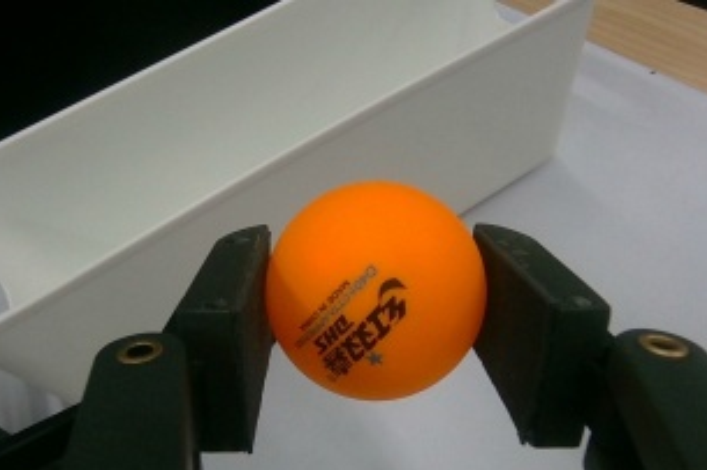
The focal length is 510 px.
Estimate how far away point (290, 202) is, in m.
0.185
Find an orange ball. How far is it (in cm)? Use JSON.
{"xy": [374, 288], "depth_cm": 7.9}
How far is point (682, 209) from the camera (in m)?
0.237
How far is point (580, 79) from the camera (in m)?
0.305
